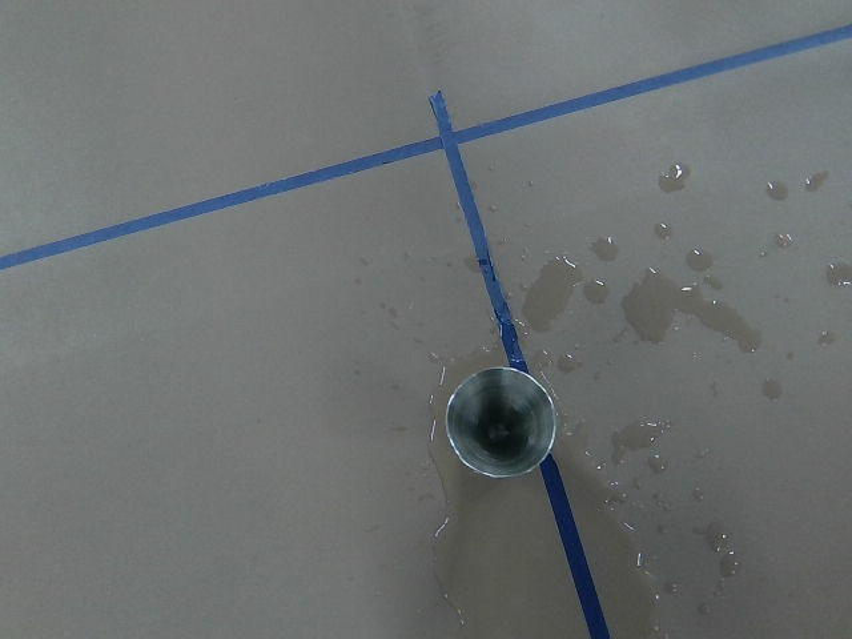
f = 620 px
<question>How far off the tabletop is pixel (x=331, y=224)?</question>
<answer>It's 0.0 centimetres up.</answer>
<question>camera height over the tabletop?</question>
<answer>It's 38.6 centimetres up.</answer>
